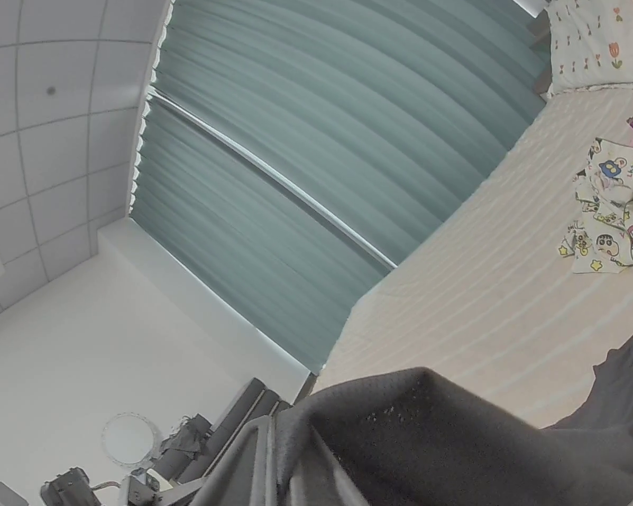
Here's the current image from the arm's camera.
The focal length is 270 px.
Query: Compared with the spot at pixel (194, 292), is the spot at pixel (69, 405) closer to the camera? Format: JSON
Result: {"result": true}
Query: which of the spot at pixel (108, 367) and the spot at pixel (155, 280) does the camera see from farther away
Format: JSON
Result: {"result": "spot at pixel (155, 280)"}
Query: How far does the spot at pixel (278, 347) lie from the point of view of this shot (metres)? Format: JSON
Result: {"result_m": 2.82}
